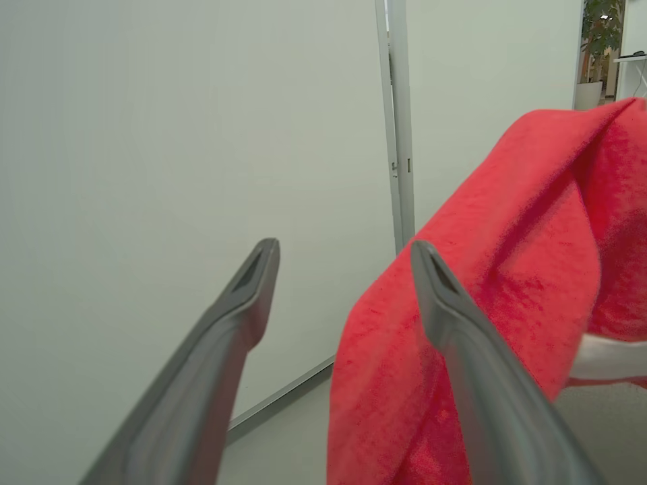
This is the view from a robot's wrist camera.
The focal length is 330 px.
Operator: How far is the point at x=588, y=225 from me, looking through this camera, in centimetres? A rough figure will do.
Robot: Along the camera's viewing axis, the point at x=588, y=225 is 12 centimetres out.
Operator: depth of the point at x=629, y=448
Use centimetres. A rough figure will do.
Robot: The camera is separated from the point at x=629, y=448 by 36 centimetres.
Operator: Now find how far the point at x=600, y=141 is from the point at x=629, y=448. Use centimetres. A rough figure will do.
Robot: A straight line from the point at x=629, y=448 to the point at x=600, y=141 would be 46 centimetres long.
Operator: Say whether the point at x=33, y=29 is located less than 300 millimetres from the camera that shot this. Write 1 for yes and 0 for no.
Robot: 0
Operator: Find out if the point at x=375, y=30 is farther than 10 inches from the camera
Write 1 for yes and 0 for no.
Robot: 1
